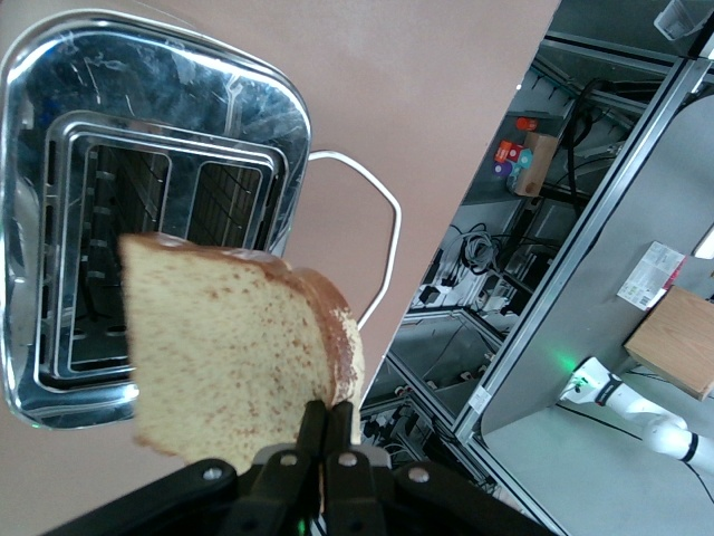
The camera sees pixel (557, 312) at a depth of 47.4 inches.
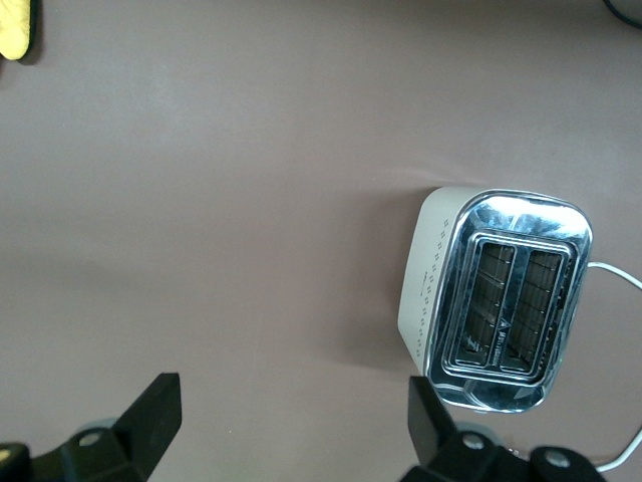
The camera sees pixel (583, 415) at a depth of 25.0 inches.
